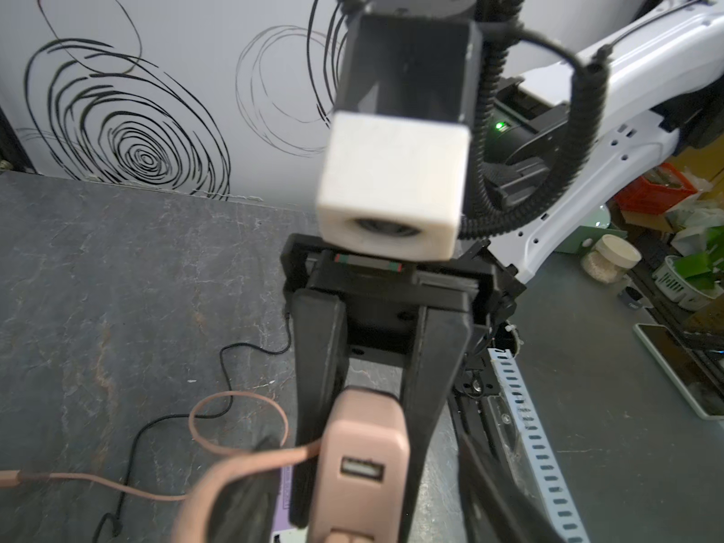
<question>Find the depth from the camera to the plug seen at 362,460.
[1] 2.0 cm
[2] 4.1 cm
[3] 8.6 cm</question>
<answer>3</answer>
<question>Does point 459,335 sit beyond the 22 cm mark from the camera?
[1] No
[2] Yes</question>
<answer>1</answer>
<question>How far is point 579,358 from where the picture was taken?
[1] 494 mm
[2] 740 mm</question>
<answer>1</answer>
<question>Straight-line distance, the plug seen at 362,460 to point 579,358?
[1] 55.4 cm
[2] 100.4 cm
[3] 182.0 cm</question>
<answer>1</answer>
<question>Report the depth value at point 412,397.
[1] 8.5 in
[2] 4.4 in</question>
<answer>2</answer>
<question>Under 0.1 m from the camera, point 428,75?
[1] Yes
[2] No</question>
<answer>1</answer>
